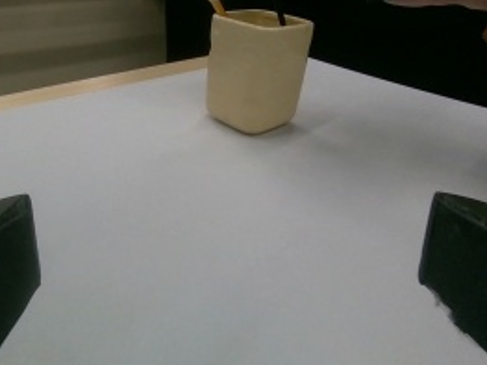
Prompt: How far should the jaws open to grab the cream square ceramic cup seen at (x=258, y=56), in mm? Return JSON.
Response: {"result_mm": 100}

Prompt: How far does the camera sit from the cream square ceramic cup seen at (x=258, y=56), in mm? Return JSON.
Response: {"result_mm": 373}

